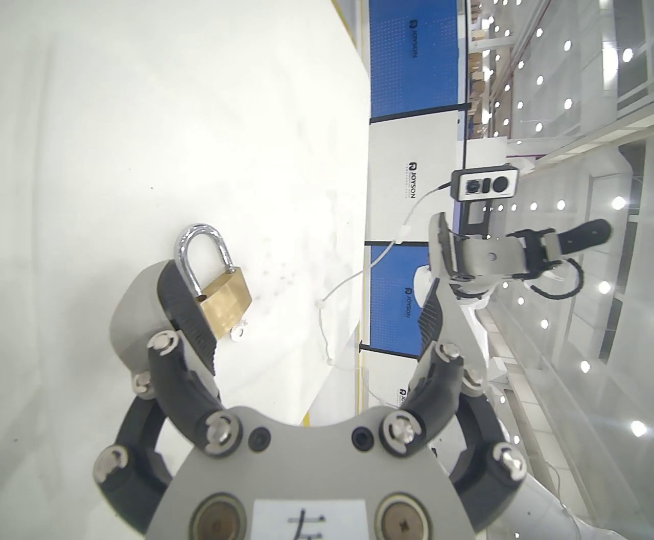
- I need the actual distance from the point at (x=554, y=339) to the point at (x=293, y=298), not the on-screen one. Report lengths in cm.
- about 676 cm
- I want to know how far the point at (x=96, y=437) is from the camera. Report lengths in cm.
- about 11 cm
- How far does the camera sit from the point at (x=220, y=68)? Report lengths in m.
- about 0.16 m
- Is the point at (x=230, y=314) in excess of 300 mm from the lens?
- no
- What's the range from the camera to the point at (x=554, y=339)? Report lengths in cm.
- about 474 cm
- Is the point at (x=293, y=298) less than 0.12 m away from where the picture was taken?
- no
